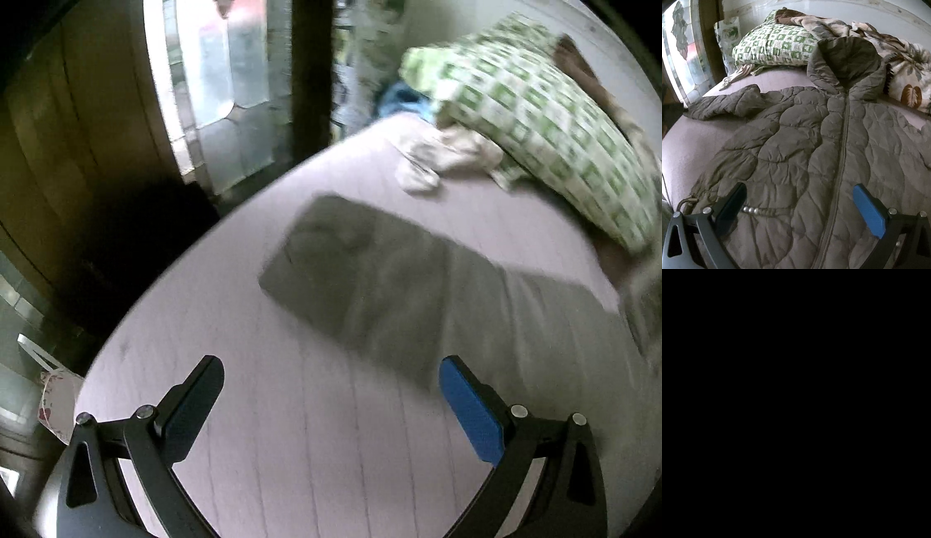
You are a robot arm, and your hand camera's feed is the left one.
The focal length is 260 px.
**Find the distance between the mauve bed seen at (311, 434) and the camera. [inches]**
6.6

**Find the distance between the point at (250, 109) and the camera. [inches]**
19.8

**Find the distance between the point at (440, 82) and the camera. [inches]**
12.1

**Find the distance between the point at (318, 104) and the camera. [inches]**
23.7

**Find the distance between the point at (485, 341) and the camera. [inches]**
8.5

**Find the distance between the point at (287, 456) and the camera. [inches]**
6.2

